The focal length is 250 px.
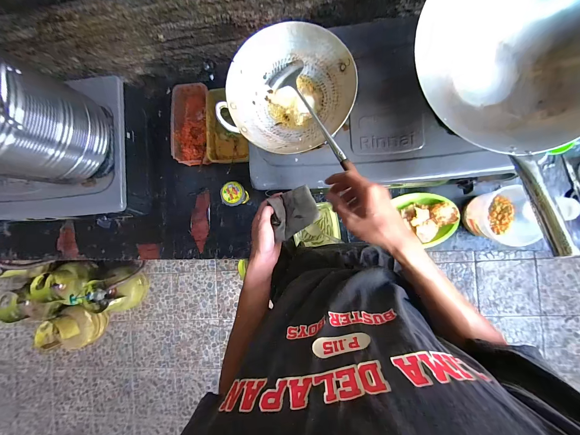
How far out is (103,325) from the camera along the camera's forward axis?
155.6 centimetres

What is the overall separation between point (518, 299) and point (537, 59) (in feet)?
4.169

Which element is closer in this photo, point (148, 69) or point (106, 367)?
point (148, 69)

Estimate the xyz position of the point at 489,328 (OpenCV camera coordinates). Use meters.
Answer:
(0.279, 0.154, 0.343)

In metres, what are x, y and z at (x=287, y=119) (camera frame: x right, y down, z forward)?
(-0.007, -0.247, 0.617)

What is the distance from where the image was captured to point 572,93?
0.500 metres

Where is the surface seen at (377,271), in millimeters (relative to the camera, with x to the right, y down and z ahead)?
(134, 83, 377)

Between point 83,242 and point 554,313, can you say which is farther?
point 554,313

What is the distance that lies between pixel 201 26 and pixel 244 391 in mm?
879

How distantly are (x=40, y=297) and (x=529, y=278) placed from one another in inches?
106.66

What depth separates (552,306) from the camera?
127.4cm

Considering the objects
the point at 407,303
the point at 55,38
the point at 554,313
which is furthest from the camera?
the point at 554,313

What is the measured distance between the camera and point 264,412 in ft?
0.684

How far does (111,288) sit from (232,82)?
1341 millimetres

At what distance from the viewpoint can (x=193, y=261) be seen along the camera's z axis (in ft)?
5.084

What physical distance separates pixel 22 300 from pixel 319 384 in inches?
78.63

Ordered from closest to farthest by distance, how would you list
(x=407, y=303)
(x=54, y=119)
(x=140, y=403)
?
(x=407, y=303) < (x=54, y=119) < (x=140, y=403)

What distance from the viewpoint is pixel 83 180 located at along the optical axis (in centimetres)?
71.1

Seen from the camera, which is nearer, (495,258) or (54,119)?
(54,119)

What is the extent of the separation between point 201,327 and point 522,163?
65.21 inches

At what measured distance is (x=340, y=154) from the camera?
508 millimetres

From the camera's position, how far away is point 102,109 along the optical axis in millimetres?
697

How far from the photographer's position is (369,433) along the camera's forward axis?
171mm
